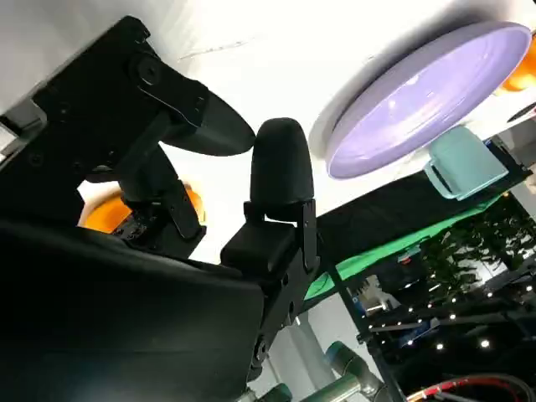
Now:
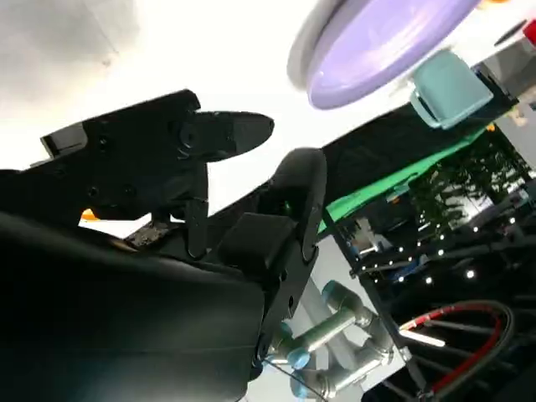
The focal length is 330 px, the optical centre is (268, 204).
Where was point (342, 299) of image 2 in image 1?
[346, 363]
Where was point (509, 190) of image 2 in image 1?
[525, 256]
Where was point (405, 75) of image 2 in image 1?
[422, 148]
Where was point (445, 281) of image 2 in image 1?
[457, 350]
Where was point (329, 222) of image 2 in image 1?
[337, 280]
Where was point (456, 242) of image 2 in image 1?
[468, 307]
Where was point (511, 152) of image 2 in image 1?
[525, 219]
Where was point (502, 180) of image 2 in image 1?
[517, 246]
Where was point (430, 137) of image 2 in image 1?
[443, 202]
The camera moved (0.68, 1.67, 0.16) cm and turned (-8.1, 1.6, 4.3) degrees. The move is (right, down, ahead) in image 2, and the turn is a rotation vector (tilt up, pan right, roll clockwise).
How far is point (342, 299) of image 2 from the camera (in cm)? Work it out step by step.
Match in image 1: (346, 363)
Lens distortion: small
With the camera's turn undone = (346, 363) rotated by (8.1, -1.6, -4.3) degrees = (342, 303)
Disparity in y = 303 - 299 = 4 px, too small to triangulate
Estimated depth ≈ 134.5 cm
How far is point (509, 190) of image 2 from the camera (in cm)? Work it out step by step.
Match in image 1: (525, 256)
Lens distortion: small
With the camera's turn undone = (525, 256) rotated by (8.1, -1.6, -4.3) degrees = (510, 190)
Disparity in x = 510 - 509 = 1 px, too small to triangulate
Estimated depth ≈ 361.0 cm
